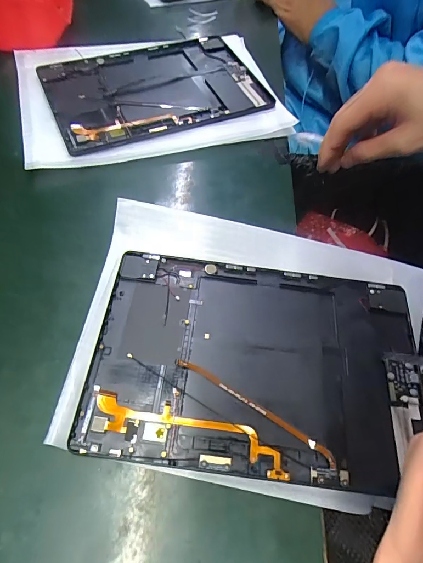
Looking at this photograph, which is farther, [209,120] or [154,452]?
[209,120]

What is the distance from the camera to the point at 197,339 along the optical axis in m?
0.268

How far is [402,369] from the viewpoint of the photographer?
26.6 centimetres

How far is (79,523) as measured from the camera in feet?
0.690

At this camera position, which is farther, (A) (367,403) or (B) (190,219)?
(B) (190,219)

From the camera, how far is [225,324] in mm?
277

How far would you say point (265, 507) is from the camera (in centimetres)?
22.0

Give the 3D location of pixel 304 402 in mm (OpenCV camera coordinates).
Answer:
(65, 85, 249)

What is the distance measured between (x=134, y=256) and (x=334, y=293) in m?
0.169

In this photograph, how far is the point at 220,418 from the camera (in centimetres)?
24.1

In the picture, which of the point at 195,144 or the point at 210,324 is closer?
the point at 210,324

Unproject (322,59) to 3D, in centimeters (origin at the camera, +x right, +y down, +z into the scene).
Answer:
(17.2, -34.4, 55.3)

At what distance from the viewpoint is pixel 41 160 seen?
334 millimetres

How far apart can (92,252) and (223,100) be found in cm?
23.8

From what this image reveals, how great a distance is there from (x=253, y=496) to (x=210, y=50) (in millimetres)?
495

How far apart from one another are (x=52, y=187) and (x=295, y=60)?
551 millimetres

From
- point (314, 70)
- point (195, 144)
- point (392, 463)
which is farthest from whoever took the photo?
point (314, 70)

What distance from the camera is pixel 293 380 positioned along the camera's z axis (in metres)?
0.255

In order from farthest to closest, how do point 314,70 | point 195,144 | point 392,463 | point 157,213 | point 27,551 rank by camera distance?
point 314,70
point 195,144
point 157,213
point 392,463
point 27,551

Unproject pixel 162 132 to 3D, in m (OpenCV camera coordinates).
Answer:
(-0.052, -0.155, 0.371)

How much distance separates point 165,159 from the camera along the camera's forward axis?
366 millimetres

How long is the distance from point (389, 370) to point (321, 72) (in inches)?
20.28

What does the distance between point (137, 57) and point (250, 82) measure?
0.458 ft
